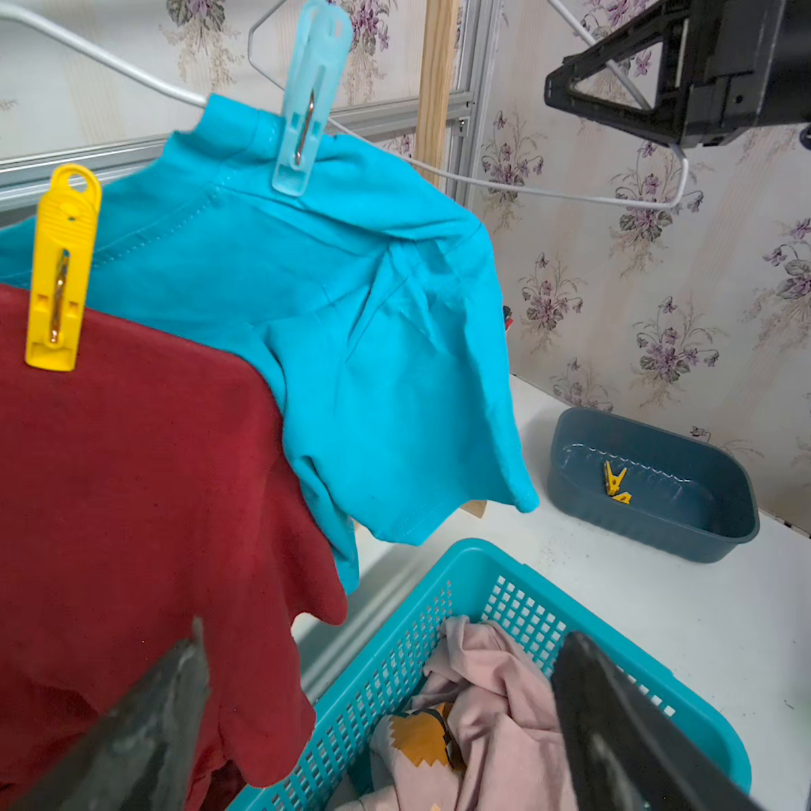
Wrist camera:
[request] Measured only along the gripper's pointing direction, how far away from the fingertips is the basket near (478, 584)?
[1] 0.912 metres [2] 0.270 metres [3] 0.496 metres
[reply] 2
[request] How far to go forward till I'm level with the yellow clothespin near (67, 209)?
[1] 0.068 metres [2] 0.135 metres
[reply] 1
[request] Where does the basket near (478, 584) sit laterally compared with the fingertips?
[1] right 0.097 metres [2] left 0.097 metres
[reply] 1
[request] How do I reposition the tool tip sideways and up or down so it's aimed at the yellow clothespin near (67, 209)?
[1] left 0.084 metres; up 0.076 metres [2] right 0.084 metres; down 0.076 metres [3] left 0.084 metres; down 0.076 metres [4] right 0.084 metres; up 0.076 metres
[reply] 1
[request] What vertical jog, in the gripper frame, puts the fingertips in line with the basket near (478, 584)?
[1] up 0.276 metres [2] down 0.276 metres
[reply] 2
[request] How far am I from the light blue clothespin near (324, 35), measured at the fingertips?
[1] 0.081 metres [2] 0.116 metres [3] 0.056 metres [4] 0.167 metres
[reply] 4
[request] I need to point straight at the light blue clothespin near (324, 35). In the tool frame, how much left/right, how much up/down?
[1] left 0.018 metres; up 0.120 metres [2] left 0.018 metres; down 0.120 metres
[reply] 1
